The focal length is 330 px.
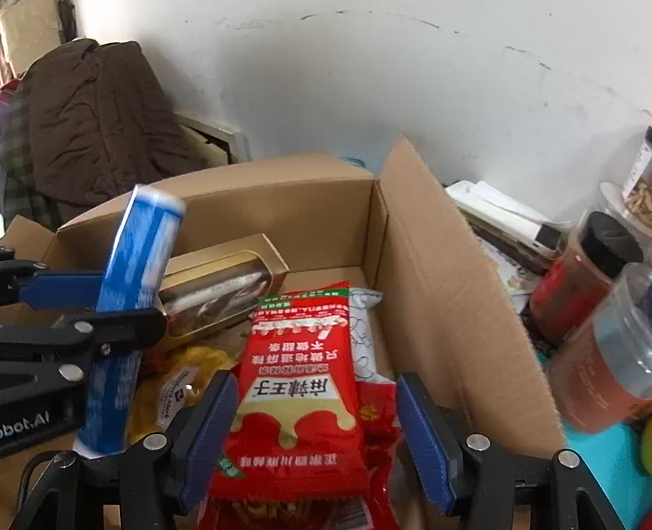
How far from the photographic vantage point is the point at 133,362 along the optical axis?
0.130 metres

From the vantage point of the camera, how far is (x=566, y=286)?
0.675ft

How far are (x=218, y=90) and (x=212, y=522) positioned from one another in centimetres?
80.5

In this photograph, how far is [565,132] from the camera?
0.822 feet

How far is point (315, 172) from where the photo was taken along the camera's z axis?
22.0 cm

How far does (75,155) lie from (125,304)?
1.886 feet

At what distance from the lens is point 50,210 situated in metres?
0.469

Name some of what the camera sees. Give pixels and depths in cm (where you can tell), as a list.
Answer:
- red snack bag (303, 406): 12.4 cm
- gold window box (217, 288)

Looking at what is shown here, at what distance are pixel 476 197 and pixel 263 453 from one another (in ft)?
1.045

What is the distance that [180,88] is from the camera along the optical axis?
79.5 centimetres

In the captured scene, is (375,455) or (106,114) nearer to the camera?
(375,455)

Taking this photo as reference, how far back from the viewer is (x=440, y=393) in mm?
126

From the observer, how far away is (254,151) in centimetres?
70.9

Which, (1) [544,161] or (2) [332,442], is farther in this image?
(1) [544,161]

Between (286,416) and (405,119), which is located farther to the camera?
(405,119)

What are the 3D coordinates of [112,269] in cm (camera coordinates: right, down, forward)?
(-9.6, 0.0, 12.6)

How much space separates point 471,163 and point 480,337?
0.324 metres

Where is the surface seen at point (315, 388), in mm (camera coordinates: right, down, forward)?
(-4, 51, 130)
